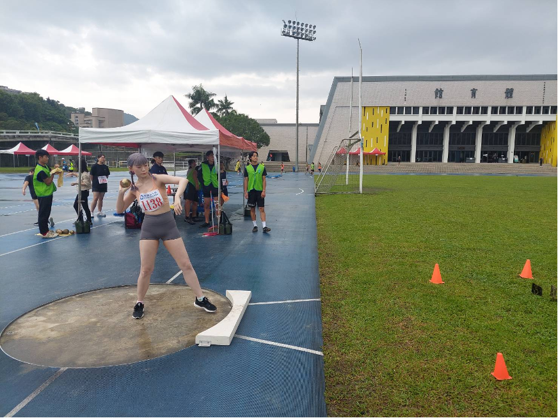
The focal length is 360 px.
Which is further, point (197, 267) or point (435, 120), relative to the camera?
point (435, 120)

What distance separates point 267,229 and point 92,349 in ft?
20.4

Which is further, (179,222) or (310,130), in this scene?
(310,130)

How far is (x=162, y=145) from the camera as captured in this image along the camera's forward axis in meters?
12.8

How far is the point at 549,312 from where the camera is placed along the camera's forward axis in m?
4.43

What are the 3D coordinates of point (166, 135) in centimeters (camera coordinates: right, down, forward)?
(-286, -187, 920)

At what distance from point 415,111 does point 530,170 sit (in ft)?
68.9

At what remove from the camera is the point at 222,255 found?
7.41 meters

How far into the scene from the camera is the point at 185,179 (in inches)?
172

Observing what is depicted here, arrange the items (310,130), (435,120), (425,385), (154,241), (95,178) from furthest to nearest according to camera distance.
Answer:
(310,130)
(435,120)
(95,178)
(154,241)
(425,385)

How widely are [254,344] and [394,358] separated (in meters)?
1.44

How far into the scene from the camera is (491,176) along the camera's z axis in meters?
42.1

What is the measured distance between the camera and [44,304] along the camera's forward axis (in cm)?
491

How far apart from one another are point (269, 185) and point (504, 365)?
24.3m

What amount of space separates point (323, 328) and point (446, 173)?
51.5 meters

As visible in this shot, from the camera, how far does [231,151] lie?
13.2 m

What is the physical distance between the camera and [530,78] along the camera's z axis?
59.6m

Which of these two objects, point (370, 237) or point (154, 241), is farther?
point (370, 237)

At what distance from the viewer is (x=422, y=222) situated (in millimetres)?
10883

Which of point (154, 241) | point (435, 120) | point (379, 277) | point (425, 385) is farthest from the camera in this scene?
point (435, 120)

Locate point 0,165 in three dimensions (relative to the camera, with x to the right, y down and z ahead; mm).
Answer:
(-44811, -6945, 58469)

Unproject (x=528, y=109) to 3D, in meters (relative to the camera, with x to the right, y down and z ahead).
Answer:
(42.35, -16.86, 61.62)

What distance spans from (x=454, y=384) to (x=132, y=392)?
275 centimetres
